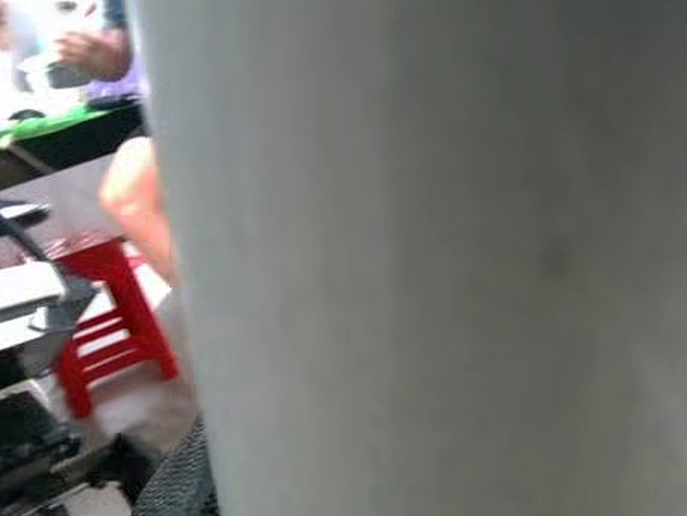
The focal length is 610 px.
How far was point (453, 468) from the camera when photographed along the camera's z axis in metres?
0.049

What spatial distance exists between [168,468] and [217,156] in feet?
0.133

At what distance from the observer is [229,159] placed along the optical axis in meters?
0.047

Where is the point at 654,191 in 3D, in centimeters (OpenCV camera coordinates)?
(2.1, -0.4, 4.0)

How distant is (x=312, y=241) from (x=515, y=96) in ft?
0.057

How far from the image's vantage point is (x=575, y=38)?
37 mm

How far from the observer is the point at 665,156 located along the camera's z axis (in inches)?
1.56

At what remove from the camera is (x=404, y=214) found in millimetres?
42

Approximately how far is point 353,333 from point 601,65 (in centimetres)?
2.5

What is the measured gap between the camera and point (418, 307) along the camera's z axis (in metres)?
0.044

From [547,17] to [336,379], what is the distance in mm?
30

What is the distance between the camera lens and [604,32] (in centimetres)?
3.7

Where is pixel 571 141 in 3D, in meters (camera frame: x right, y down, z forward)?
(0.015, -0.007, 0.039)

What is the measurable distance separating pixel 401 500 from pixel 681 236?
0.030 metres

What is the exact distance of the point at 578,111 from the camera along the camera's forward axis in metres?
0.039

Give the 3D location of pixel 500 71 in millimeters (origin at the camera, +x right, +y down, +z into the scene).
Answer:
(10, -12, 39)

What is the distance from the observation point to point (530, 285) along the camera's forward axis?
0.139 ft
